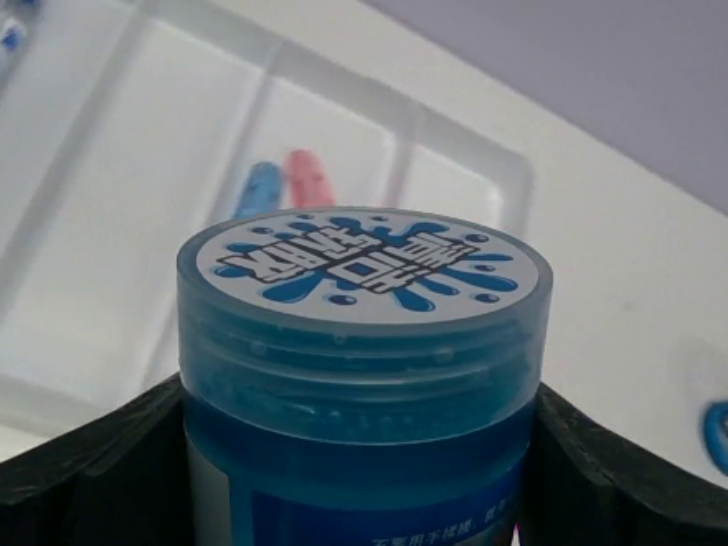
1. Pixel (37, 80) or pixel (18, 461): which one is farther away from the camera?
pixel (37, 80)
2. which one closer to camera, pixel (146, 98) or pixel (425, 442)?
pixel (425, 442)
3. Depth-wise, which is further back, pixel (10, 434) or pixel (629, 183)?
pixel (629, 183)
